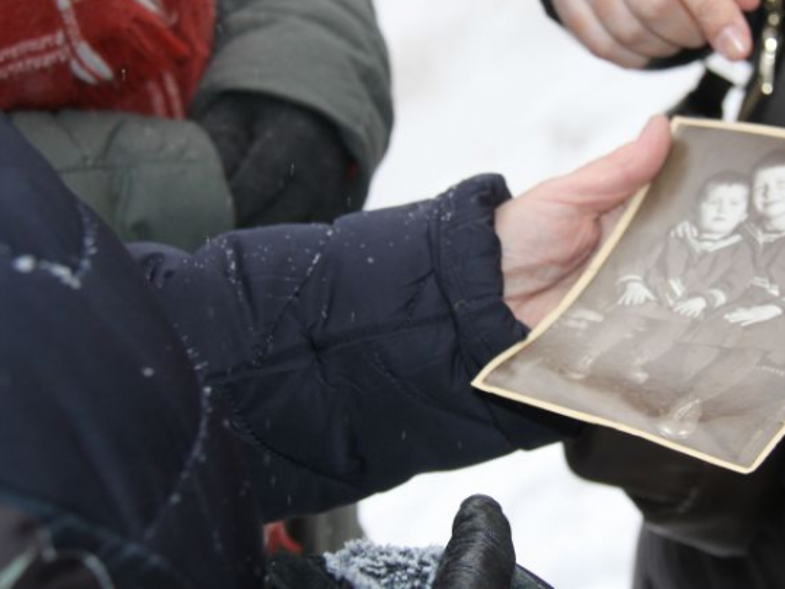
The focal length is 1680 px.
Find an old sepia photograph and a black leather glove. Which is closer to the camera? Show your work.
Old sepia photograph: at (714, 293), depth: about 74.7 cm
Black leather glove: at (278, 160), depth: about 85.4 cm
Compare the depths: 74.7 < 85.4
Closer to the camera: old sepia photograph
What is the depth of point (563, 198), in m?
0.77
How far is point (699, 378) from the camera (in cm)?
70.7
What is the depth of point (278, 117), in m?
0.87
